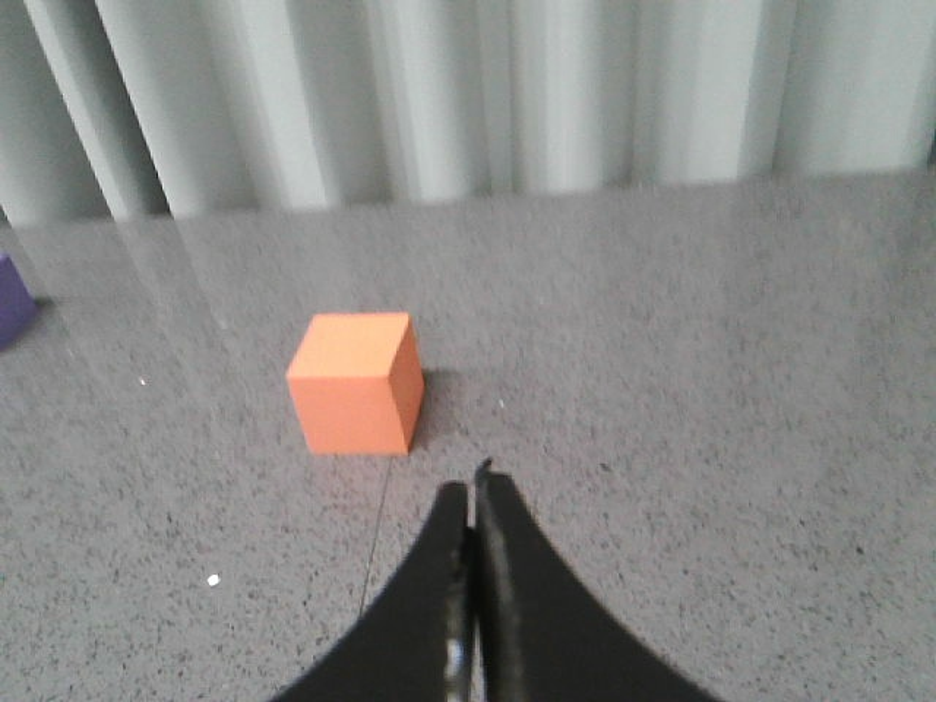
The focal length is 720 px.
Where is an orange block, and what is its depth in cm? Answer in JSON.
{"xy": [356, 373], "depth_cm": 39.9}
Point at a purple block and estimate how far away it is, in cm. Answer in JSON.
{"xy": [24, 310], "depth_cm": 58.1}
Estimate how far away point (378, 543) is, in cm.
38.1
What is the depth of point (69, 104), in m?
0.663
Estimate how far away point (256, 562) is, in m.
0.378
